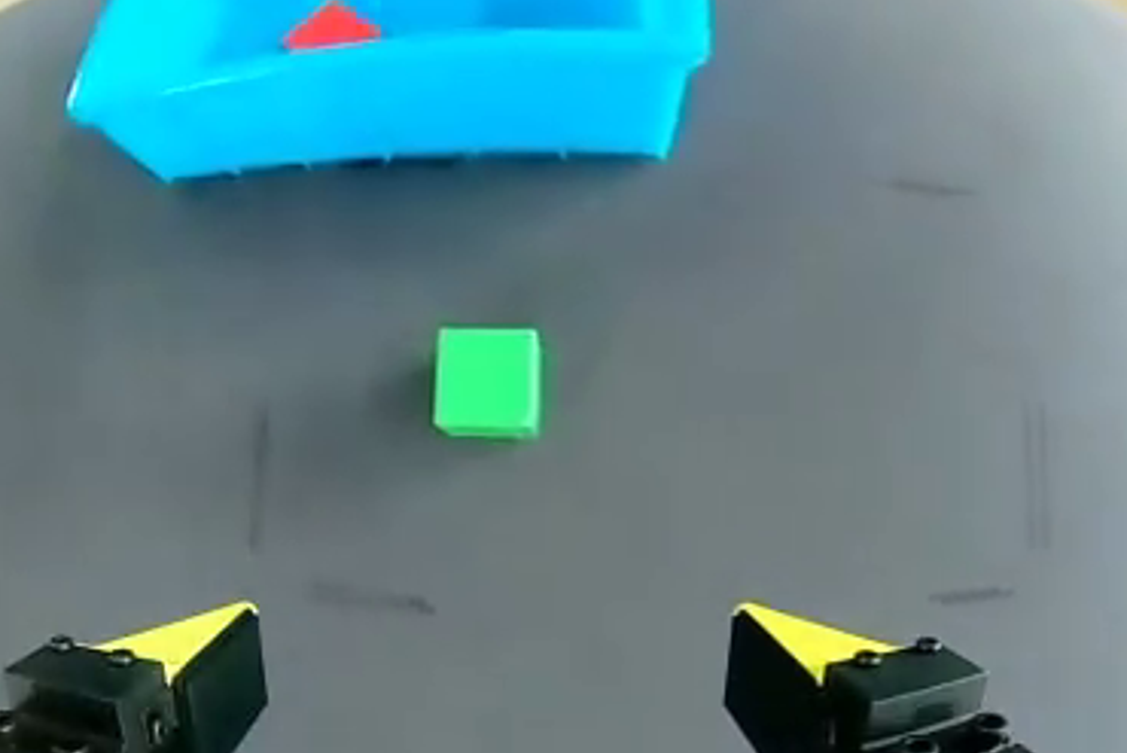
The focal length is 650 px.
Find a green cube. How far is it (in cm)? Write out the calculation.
Location: (485, 367)
Opposite edges: (487, 330), (487, 437)
Apparent span = 437 − 330 = 107 px
Real span ≈ 3.2 cm
Distance = focal length × real span / apparent span = 650 × 3.2 / 107 = 19.4 cm
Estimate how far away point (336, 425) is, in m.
0.223
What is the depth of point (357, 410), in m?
0.223
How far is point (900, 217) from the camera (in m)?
0.217
